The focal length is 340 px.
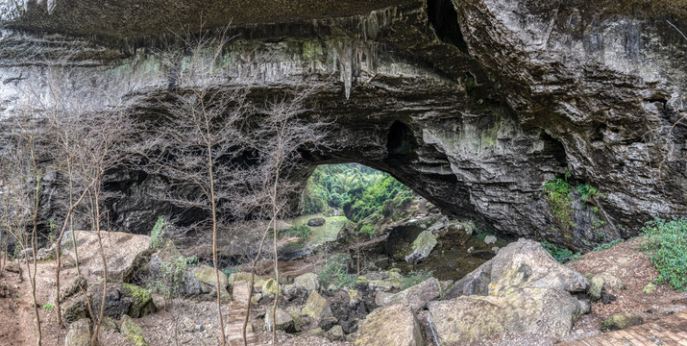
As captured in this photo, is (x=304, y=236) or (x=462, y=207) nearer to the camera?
(x=462, y=207)

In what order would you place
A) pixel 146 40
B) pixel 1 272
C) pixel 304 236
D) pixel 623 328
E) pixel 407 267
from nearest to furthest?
pixel 623 328, pixel 1 272, pixel 146 40, pixel 407 267, pixel 304 236

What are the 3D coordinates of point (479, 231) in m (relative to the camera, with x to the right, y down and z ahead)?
(5.40, 2.30, 13.34)

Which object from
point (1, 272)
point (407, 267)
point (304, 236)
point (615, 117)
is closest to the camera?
point (615, 117)

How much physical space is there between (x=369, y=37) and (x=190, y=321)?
7.54 meters

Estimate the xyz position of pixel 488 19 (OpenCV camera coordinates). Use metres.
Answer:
(2.62, -2.76, 6.08)

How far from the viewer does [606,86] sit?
6.09 meters

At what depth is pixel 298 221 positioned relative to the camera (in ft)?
75.9

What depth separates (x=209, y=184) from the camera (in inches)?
215

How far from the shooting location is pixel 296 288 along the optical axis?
9109mm

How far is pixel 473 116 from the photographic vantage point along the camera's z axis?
9695 millimetres

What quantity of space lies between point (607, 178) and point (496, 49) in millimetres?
3660

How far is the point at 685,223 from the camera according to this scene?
5.76 m

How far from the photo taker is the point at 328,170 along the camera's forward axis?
3197 centimetres

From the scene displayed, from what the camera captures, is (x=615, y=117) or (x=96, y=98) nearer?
(x=615, y=117)

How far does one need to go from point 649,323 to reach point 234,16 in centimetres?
923

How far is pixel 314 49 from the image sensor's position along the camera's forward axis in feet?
28.8

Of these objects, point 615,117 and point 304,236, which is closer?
point 615,117

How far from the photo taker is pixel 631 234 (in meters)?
7.12

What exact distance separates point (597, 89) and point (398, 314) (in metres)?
5.43

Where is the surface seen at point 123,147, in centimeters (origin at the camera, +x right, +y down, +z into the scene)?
(-513, -59, 786)

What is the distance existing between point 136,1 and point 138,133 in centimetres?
460

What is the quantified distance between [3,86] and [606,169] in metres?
16.0
